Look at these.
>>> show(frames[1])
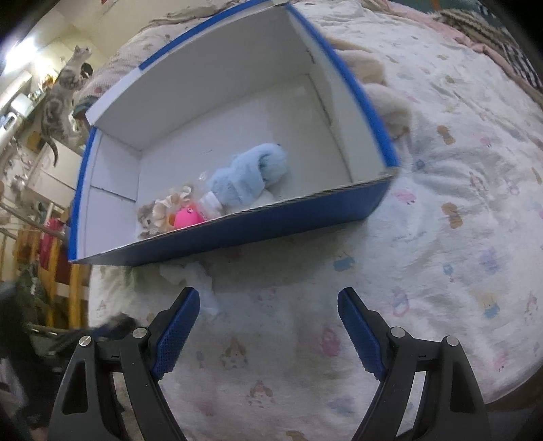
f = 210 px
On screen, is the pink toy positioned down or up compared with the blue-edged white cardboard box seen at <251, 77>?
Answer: down
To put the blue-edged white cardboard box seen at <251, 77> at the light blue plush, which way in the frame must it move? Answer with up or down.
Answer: down
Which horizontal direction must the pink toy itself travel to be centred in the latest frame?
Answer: right
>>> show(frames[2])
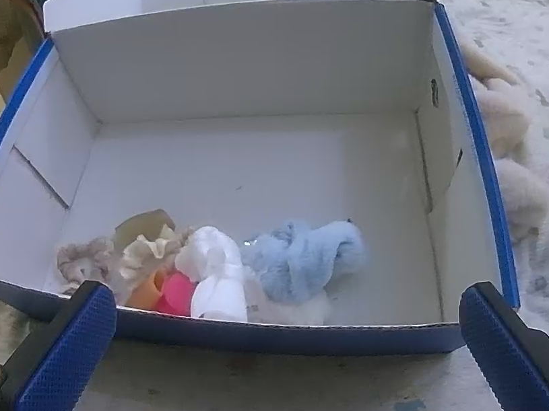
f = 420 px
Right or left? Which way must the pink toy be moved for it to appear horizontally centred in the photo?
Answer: right
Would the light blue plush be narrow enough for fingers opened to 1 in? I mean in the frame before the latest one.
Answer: no
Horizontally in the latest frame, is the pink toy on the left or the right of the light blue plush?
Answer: left
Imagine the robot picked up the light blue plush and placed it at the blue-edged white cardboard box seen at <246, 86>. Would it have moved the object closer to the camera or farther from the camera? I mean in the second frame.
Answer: farther
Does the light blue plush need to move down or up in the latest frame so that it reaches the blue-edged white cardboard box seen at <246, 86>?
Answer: up
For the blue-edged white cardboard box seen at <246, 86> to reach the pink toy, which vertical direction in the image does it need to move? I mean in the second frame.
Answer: down
